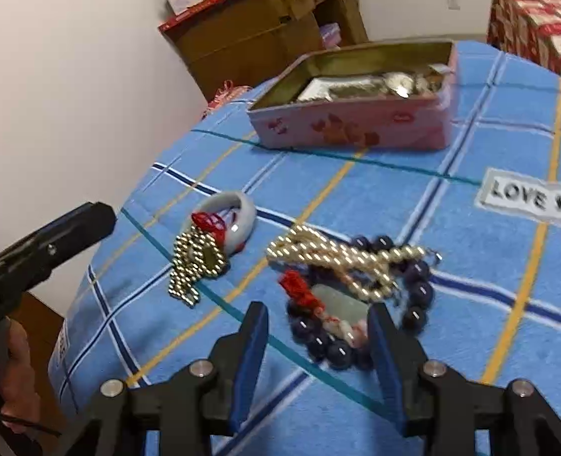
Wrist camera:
What is the distance between the camera and the pale pendant at <337, 304> in centimetres? A rough figure will do.
Answer:
About 16 cm
How far into the scene is the spot at <247, 398>, counting from the camera in centimetres? A rough figure will do.
Answer:
About 8 cm
in the picture how much farther away the spot at <535, 85> is than the red tassel at <300, 287>
Measure in centimetres. A rough figure will do.
Answer:
About 5 cm
Relative to the camera, is the spot at <402, 163> nearer than the spot at <129, 10>? Yes or no?
Answer:
Yes
What is the Euclidean distance between the pale pendant at <337, 304> and the spot at <379, 157> in centimetres? A rough figure will do.
Answer:
About 14 cm
I want to know how far the spot at <179, 226> is from the camera. Measure in centimetres. A rough figure will do.
Answer:
About 29 cm
how about the spot at <379, 157>, is it farther than 48 cm from the camera
Yes or no?
Answer:
No
Looking at this photo, what's the depth of the spot at <400, 154> in centimetres? A rough figure will do.
Answer:
About 23 cm
